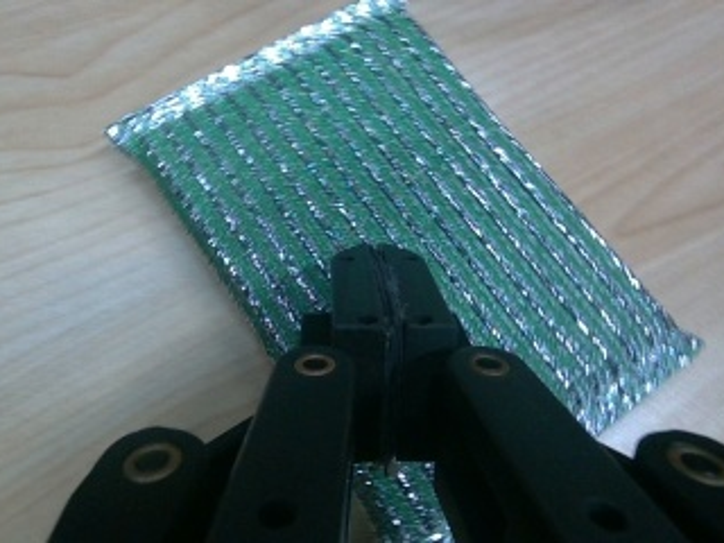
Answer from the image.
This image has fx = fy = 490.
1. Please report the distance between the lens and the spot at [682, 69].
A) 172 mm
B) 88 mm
A
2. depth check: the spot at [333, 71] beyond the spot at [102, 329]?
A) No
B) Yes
B
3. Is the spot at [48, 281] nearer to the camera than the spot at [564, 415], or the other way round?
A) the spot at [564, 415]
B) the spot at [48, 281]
A
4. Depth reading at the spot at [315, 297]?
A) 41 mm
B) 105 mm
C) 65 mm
B
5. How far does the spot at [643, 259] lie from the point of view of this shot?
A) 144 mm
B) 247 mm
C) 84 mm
A
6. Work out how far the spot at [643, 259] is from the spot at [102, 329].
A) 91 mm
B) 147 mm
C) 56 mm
B
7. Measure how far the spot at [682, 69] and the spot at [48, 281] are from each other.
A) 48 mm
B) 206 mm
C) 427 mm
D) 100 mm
B
